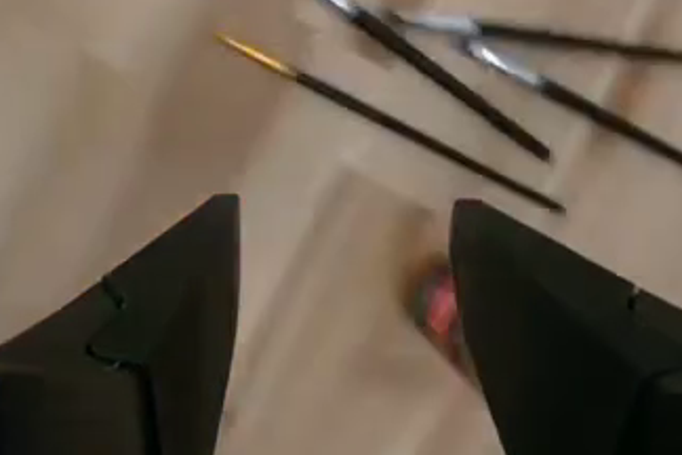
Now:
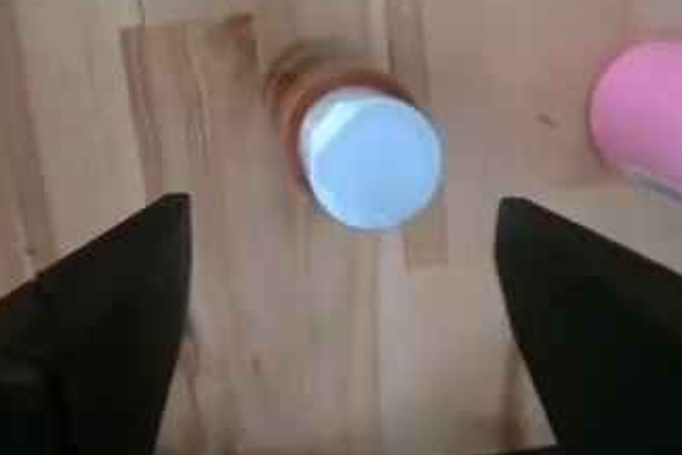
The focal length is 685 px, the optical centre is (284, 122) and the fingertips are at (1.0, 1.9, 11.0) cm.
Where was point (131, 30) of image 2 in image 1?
[349, 172]
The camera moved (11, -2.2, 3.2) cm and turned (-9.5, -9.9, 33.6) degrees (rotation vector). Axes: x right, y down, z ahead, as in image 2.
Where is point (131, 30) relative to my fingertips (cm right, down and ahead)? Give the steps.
In image 1: (349, 172)
Lens distortion: small
Corrected for the turn = (349, 172) rotated by (9.5, 9.9, -33.6) degrees = (450, -17)
Shift in x = 450 - 131 = 319 px
Pixels from centre = 450 - 284 = 166 px
Depth = (focal length * move right - pixels from centre * move ahead) / shift = (685 * 11 - 166 * 3.2) / 319 = (7535 - 531.2) / 319 = 7003.8 / 319 = 22.0 cm
Right of the camera = (x - centre x) * depth / focal length = (131 - 284) * 22.0 / 685 = -4.9 cm
Down from the camera = (y - centre y) * depth / focal length = (30 - 122) * 22.0 / 685 = -3.0 cm
Offset = (right, down, depth) - fingertips = (-4.9, -3.0, 22.0) - (1.0, 1.9, 11.0) = (-5.9, -4.9, 11.0) cm
Is that point where the fingertips would close? no
